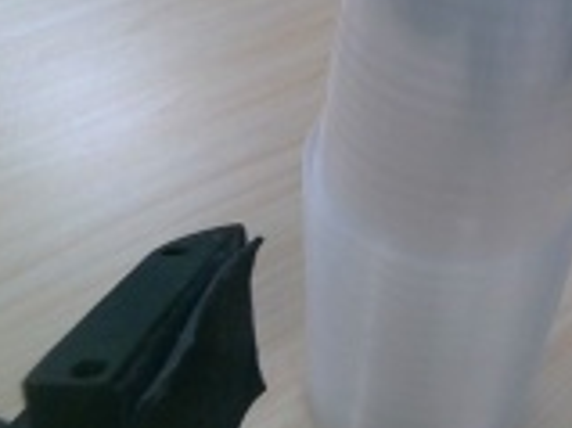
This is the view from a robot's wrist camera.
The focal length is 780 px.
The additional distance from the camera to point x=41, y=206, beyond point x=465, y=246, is 15.4 cm.
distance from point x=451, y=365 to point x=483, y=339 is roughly 1.1 cm
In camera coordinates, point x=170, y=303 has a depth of 8.2 cm.
